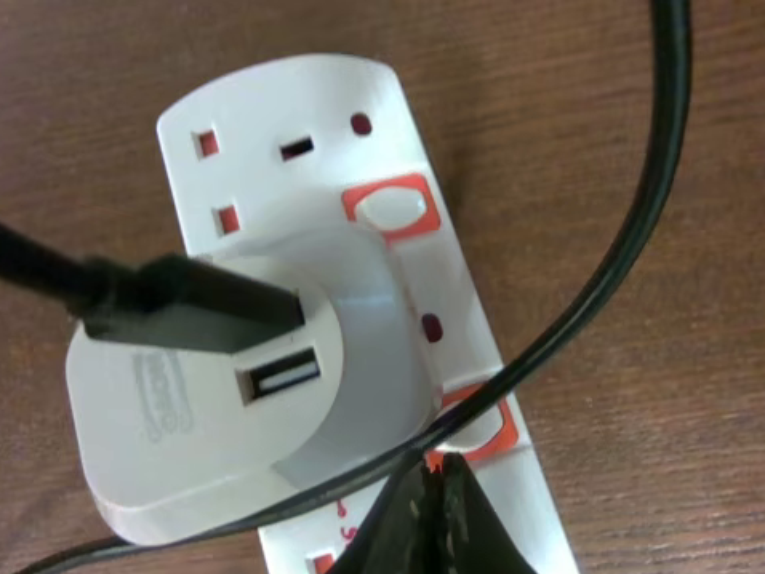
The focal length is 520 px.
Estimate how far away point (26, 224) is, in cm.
17.3
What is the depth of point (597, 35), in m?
0.160
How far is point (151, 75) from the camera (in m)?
0.178
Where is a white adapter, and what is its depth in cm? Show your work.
Pixel: (216, 430)
Edge pixels: (81, 455), (409, 303)
Span in the image = sqrt((409 - 81)**2 + (455 - 303)**2) = 362 px
Real span ~ 6.5 cm
Depth = focal length * real span / span in the image = 520 * 6.5 / 362 = 9.3 cm
